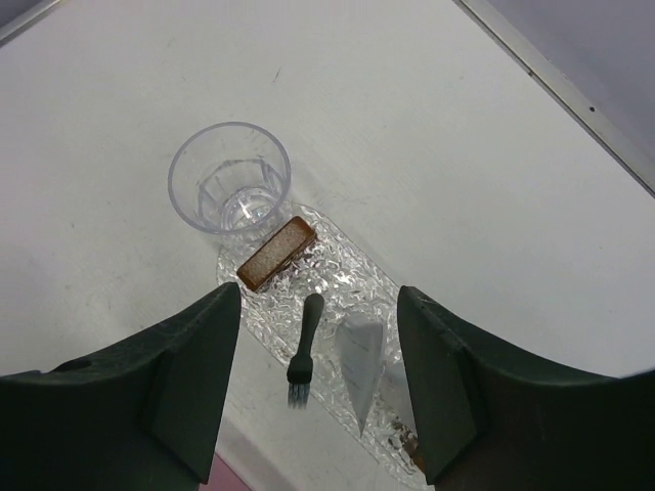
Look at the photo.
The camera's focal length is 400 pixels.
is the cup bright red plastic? No, the cup is clear and see-through.
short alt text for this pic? Gripper above items on a white surface
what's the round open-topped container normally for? It's a cup, normally used for holding drinks.
Measure how far the dark toothbrush @ (305, 348) is from the gripper's fingertips. I need it in centimeters. roughly 5.0 cm
